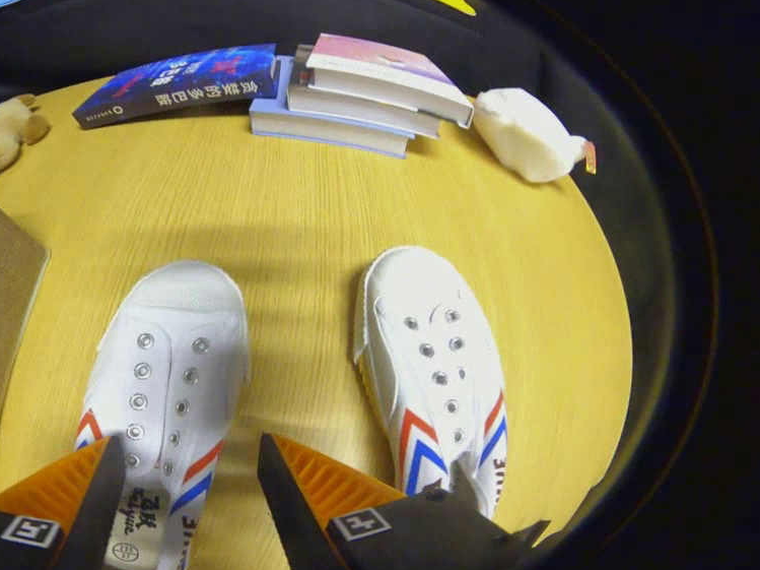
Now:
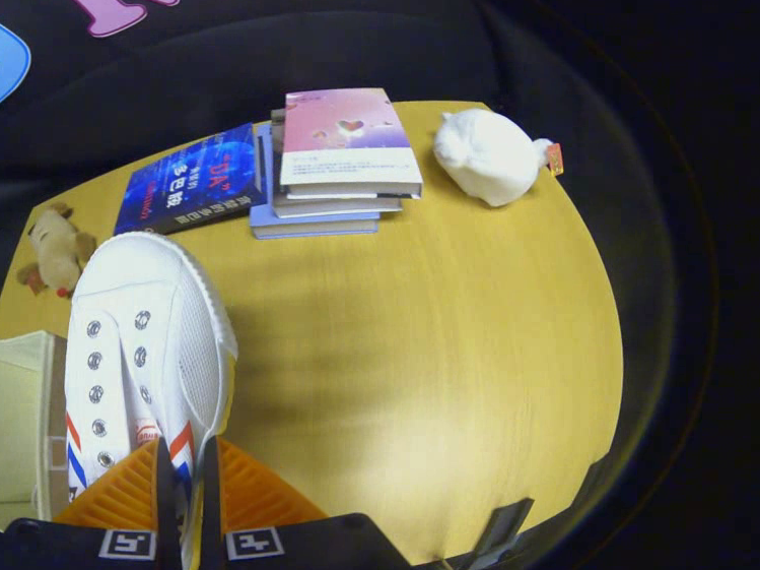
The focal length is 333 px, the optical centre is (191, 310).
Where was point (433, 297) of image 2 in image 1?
[471, 239]
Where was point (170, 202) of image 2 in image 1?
[156, 82]
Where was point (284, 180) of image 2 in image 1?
[311, 64]
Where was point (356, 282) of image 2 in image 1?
[377, 198]
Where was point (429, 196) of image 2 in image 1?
[461, 149]
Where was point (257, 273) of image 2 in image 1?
[242, 166]
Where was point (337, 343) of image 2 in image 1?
[348, 263]
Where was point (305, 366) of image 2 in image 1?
[297, 286]
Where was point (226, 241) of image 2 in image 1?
[211, 135]
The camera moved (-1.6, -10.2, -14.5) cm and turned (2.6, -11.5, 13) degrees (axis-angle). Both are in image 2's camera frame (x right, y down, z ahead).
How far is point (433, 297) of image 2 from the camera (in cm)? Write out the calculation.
Same point in image 1: (471, 239)
Lens distortion: too large to triangulate
Depth by eye ≈ 30.4 cm
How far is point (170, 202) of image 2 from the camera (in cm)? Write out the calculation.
Same point in image 1: (156, 82)
Lens distortion: too large to triangulate
Depth by eye ≈ 48.6 cm
